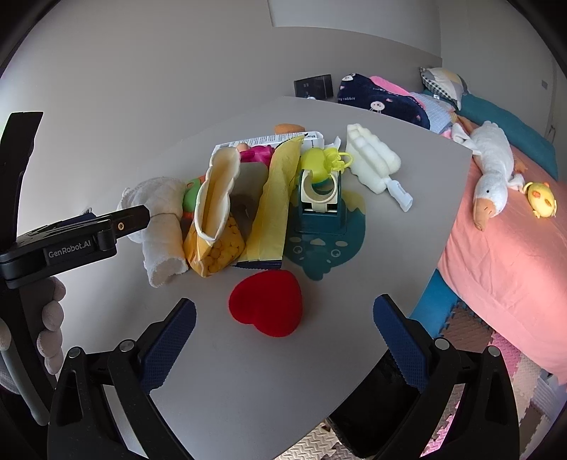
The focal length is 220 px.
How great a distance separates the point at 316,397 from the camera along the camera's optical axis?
0.105 metres

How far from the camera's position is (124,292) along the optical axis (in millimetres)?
171

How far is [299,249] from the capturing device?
176 mm

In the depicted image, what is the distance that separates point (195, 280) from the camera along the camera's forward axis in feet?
0.564

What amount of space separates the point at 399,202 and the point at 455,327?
923mm

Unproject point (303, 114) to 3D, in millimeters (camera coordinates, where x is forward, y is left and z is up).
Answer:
(383, -40, 248)

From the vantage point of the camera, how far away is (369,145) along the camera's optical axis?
0.613 feet

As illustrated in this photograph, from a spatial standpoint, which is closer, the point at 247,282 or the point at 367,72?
the point at 247,282

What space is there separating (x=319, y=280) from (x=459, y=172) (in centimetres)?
25.4

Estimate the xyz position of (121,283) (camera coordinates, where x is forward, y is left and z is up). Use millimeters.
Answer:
(178, 170, -48)

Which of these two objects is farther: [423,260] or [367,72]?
[367,72]

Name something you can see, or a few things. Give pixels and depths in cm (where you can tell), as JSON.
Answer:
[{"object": "dark green mat", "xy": [330, 244], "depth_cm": 17.5}, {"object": "white goose", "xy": [493, 177]}, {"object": "pink sheet", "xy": [510, 255]}, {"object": "grey worktop", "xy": [248, 372], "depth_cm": 12.1}, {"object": "red heart", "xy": [266, 306], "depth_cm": 12.5}, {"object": "yellow snack bag", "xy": [273, 205], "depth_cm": 17.5}]

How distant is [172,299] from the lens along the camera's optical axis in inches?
6.37

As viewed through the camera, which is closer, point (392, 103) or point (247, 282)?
point (247, 282)

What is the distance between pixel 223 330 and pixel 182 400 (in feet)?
0.210

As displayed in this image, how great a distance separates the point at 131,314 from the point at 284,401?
0.151 metres

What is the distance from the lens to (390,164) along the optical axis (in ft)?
0.586

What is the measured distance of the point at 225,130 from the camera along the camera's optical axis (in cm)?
38.4
